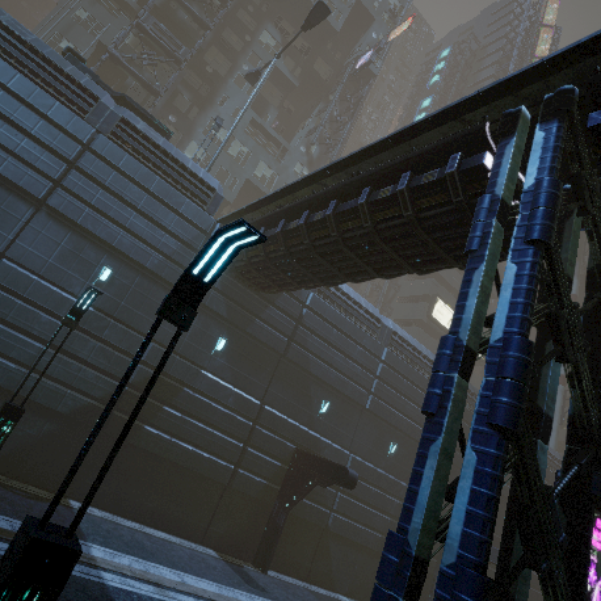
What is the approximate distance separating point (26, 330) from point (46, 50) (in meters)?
10.9

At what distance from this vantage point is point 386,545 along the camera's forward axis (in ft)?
20.2

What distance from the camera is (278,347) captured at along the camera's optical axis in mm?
19966

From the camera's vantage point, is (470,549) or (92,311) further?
(92,311)

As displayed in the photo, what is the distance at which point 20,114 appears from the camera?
44.9ft

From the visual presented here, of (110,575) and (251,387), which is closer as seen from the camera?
(110,575)

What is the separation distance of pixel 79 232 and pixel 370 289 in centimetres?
4209

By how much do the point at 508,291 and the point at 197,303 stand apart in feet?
16.0

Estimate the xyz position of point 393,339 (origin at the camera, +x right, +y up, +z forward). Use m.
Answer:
(5.36, -2.18, 25.81)

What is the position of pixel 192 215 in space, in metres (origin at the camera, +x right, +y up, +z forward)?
(-4.74, 3.70, 17.60)

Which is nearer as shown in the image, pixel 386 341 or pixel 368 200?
pixel 368 200

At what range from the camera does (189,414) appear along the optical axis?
17178 mm

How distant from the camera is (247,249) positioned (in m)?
16.7

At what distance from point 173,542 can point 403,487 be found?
44.1ft

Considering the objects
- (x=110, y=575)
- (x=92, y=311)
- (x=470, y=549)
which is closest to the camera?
(x=470, y=549)

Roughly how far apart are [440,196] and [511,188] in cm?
177

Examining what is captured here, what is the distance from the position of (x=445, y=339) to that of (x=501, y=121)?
16.8 ft

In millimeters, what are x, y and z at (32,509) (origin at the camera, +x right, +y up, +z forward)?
(-7635, -5888, 11775)

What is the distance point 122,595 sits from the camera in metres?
9.72

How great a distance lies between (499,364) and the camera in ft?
20.7

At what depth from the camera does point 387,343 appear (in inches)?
990

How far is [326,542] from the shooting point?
2126 cm

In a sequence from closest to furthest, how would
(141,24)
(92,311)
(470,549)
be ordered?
(470,549)
(92,311)
(141,24)
